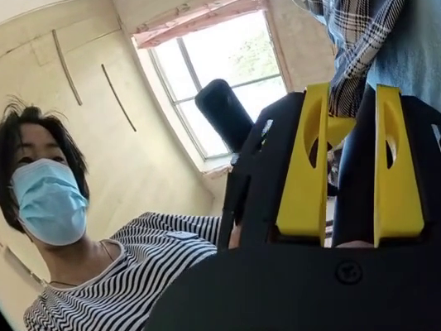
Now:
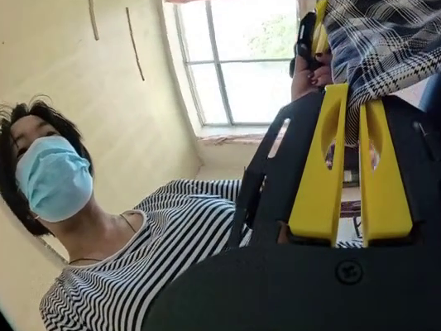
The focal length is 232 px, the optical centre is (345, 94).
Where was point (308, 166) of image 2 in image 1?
moved
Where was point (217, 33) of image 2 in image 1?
[195, 67]
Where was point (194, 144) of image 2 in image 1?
[201, 180]
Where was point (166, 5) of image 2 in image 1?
[140, 51]
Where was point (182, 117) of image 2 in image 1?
[182, 156]
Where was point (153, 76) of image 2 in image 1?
[144, 124]
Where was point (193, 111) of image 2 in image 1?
[191, 148]
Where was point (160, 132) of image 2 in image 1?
[164, 177]
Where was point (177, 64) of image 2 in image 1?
[165, 107]
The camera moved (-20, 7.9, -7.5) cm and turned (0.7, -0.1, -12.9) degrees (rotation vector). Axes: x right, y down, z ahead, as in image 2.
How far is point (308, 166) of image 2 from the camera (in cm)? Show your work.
In image 1: it moved, so can't triangulate
Depth ~ 7.8 cm
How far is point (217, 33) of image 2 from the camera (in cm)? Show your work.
In image 1: (195, 67)
Lens distortion: too large to triangulate
Depth ~ 383.3 cm
